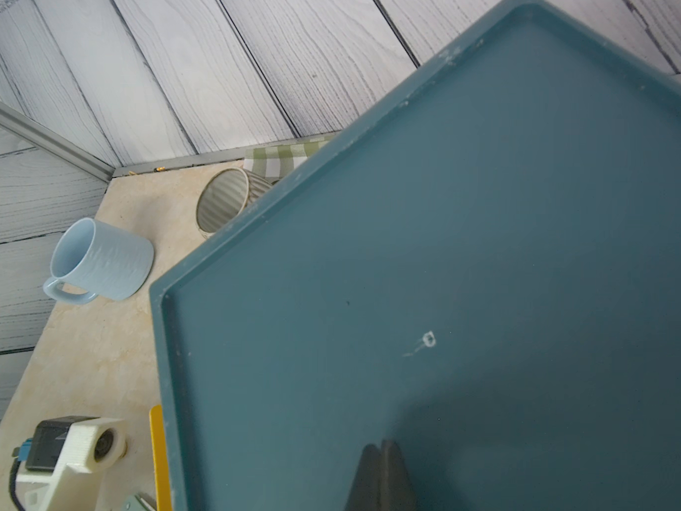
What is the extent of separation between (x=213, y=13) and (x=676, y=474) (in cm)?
52.3

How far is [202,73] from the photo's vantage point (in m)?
0.486

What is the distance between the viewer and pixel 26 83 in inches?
24.26

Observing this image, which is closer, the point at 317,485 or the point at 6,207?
the point at 317,485

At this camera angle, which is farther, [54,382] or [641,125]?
[54,382]

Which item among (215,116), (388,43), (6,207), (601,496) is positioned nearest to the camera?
(601,496)

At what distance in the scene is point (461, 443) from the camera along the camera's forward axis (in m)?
0.084

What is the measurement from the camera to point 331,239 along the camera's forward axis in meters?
0.128

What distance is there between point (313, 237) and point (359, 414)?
0.204 feet

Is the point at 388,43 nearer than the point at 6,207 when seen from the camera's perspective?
Yes

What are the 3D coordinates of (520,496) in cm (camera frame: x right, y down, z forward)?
(4.4, 5.4, 7.5)

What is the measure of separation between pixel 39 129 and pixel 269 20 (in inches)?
19.87

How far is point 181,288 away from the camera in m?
0.149

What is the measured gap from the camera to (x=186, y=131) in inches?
23.39

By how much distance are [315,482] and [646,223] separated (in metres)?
0.117

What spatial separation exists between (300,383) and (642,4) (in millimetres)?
404

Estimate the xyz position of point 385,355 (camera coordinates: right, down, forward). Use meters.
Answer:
(0.015, 0.029, 0.102)

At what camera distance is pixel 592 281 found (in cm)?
8.5

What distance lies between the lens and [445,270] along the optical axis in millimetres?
105

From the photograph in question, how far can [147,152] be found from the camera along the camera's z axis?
0.666 meters

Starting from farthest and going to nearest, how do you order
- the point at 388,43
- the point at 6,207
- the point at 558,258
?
the point at 6,207
the point at 388,43
the point at 558,258

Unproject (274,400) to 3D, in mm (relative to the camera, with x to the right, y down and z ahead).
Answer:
(-21, 44, 113)

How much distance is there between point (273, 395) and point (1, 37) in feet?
2.382
